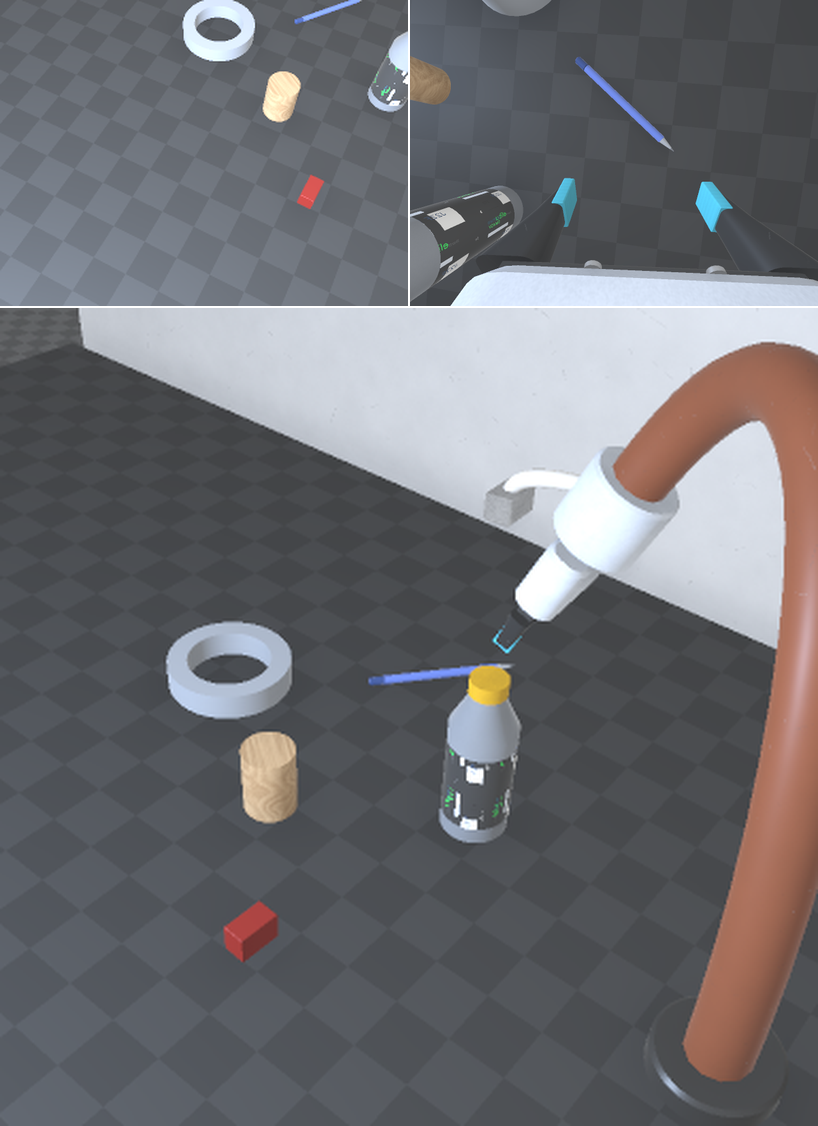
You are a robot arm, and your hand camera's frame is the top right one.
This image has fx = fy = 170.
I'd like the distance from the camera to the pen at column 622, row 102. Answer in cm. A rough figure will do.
17 centimeters
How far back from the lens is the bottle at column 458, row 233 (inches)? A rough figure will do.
5 inches
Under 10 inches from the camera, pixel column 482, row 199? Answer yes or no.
yes
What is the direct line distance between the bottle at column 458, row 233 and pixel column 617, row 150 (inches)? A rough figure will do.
6 inches
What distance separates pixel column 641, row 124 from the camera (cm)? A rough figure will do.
17 centimeters
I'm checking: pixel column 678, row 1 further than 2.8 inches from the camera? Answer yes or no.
yes
